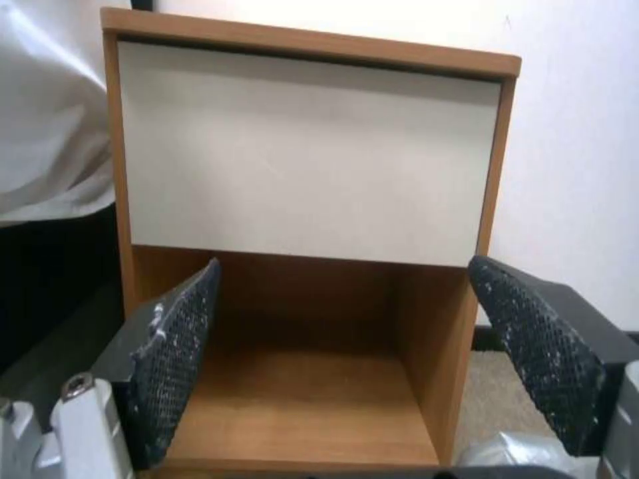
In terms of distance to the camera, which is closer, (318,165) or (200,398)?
(318,165)

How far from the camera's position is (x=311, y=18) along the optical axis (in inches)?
22.91

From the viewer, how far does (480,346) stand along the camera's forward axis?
0.747m

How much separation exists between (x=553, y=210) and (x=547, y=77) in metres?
0.213

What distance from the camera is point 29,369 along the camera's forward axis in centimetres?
36.0

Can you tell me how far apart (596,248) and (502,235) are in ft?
0.762

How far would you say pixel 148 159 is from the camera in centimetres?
31.9

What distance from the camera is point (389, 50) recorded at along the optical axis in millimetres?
291

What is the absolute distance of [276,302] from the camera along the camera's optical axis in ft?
2.259

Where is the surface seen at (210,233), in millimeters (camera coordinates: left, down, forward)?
(115, -8, 340)

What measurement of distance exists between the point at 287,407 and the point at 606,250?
76.6 centimetres

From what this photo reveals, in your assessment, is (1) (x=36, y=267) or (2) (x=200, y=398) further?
(2) (x=200, y=398)

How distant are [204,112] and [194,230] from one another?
92 mm

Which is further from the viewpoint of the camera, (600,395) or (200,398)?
(200,398)

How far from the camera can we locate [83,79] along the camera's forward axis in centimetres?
34.9

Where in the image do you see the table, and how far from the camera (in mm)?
(305, 152), 325 mm

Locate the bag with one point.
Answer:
[512,454]

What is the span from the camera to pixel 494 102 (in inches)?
12.68

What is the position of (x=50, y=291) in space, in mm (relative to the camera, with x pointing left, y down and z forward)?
(317, 41, 375)
